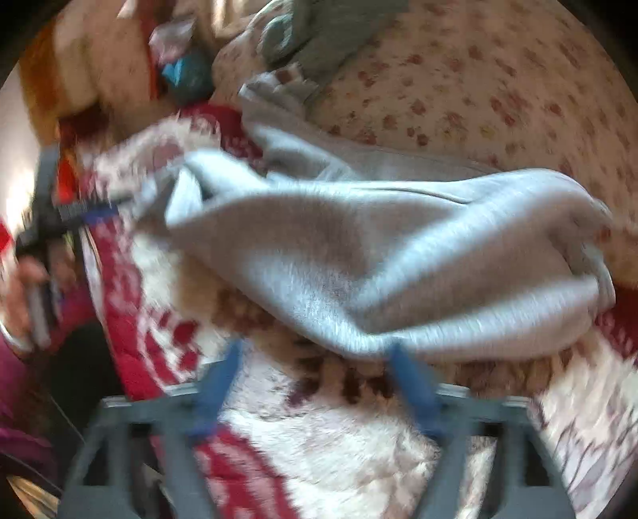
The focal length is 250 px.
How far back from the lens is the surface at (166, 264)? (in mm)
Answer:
259mm
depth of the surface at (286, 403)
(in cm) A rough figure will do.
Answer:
15cm
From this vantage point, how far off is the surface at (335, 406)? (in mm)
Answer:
147mm
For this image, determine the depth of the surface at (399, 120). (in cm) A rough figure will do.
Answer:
33cm
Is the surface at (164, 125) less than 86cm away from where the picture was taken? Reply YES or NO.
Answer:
YES
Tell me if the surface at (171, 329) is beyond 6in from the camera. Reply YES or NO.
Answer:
YES
